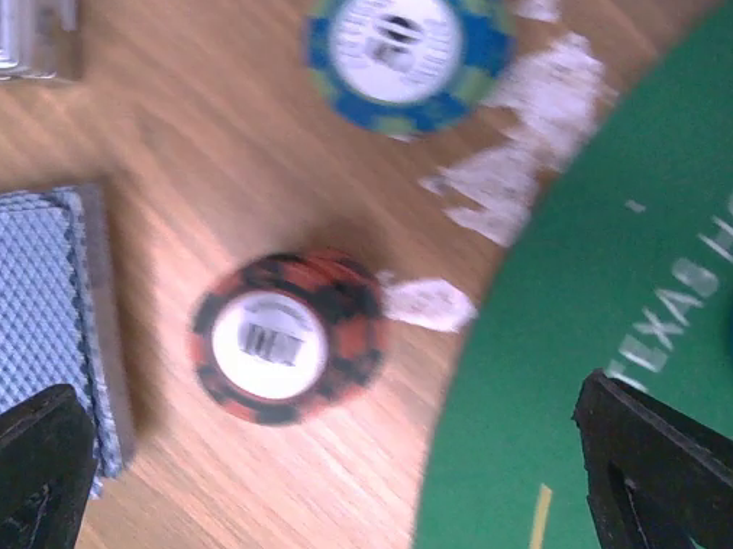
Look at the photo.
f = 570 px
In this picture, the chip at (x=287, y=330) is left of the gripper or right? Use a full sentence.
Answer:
Horizontally, the chip at (x=287, y=330) is offset from the gripper to the left.
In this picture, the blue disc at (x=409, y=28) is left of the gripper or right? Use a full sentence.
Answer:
Horizontally, the blue disc at (x=409, y=28) is offset from the gripper to the right.
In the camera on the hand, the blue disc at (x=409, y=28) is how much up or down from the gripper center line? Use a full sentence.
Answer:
Aligning the fingers with the blue disc at (x=409, y=28), as seen in the wrist camera, takes a vertical move of 0.055 m up.
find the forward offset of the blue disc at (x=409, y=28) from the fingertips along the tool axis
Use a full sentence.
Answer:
Along the gripper's pointing direction, the blue disc at (x=409, y=28) lies ahead of the fingertips by 0.056 m.
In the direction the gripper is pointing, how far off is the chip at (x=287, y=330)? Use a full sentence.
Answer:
The approach-axis offset between the TCP and the chip at (x=287, y=330) is 0.036 m.
